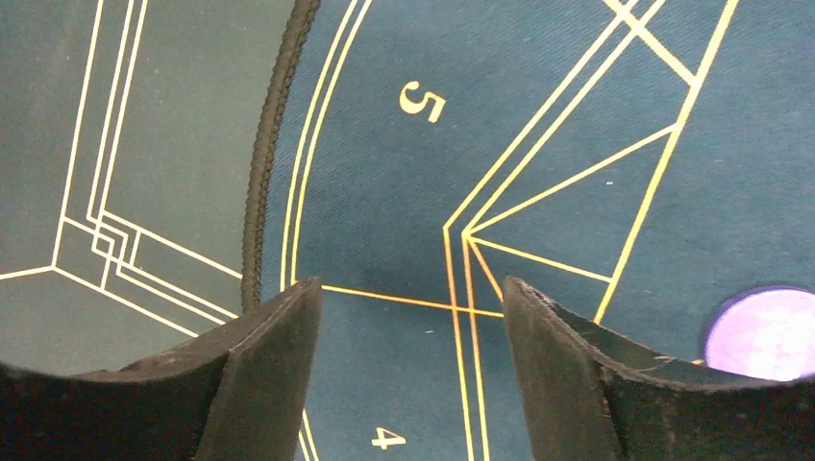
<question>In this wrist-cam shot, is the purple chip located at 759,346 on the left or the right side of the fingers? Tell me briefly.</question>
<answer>Looks like right.</answer>
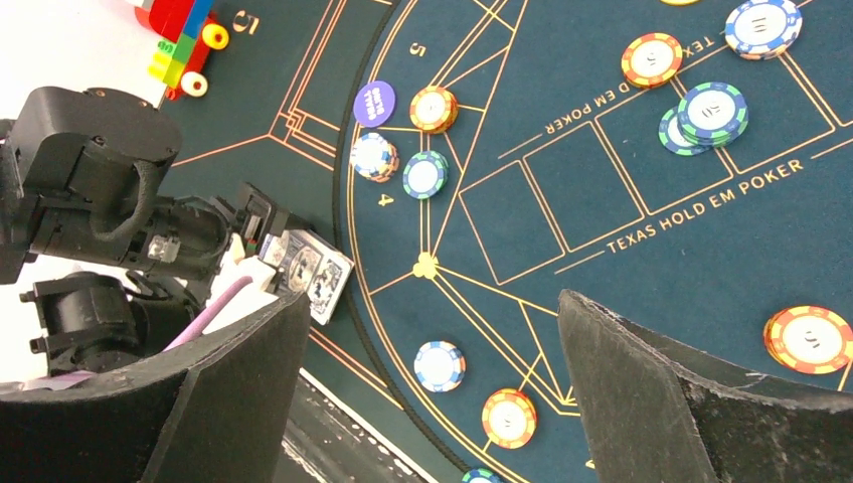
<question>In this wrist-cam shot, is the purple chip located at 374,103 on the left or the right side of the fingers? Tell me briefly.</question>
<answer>Looks like left.</answer>
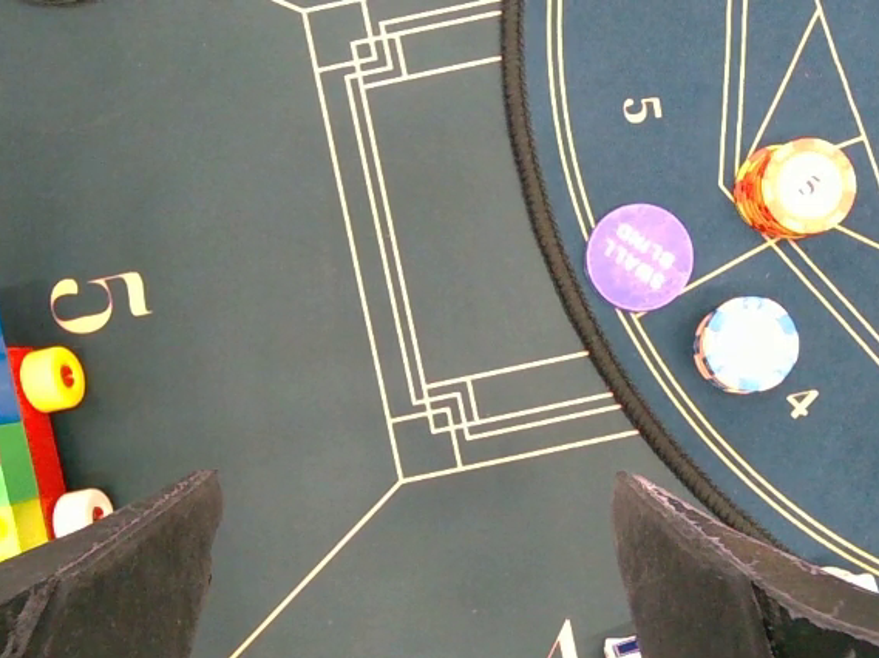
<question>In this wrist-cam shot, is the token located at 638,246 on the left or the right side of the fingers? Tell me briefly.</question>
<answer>Looks like right.</answer>
